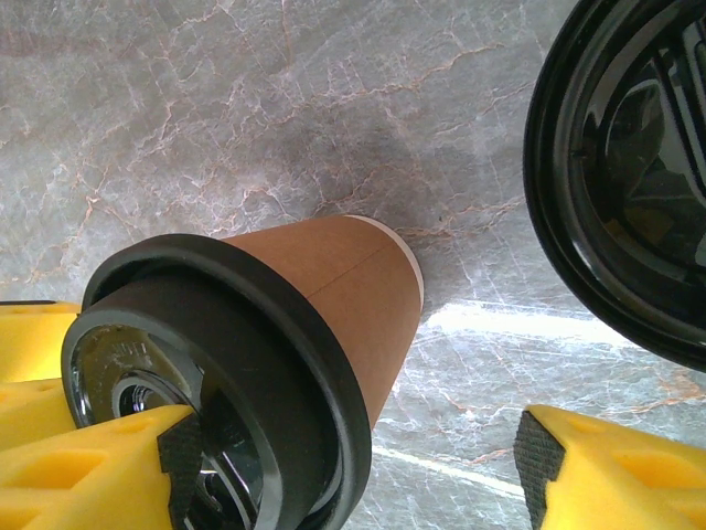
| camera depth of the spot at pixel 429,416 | 197 millimeters |
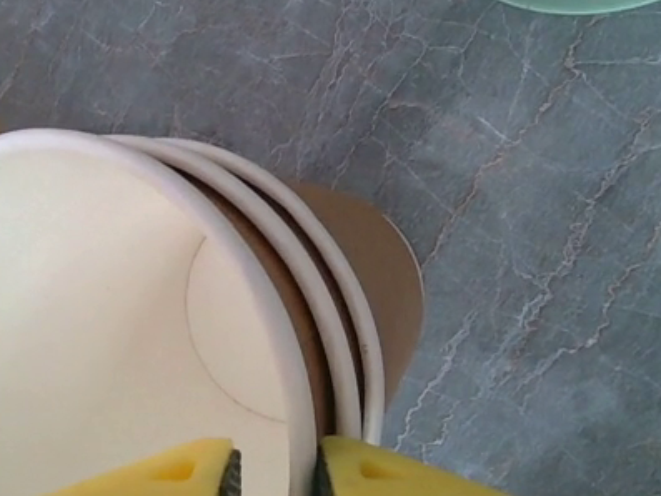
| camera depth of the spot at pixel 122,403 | 152 millimeters |
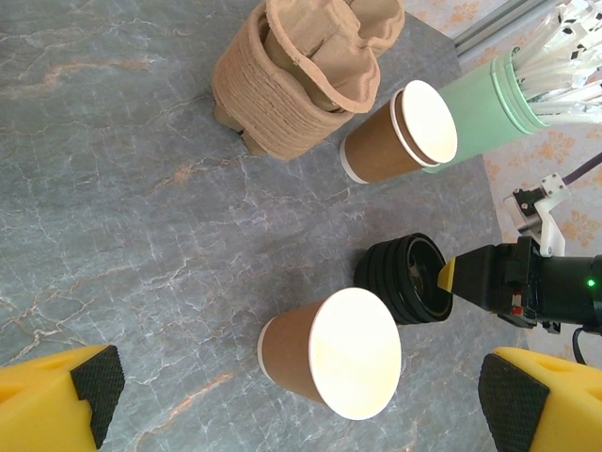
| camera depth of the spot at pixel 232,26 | 384 millimeters |
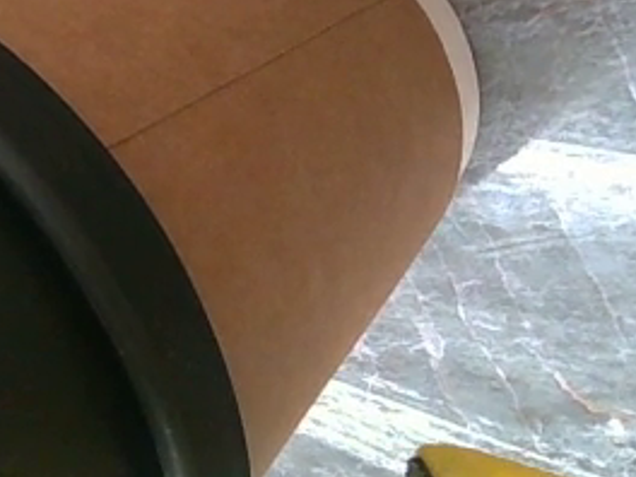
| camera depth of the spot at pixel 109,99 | 89 millimeters |
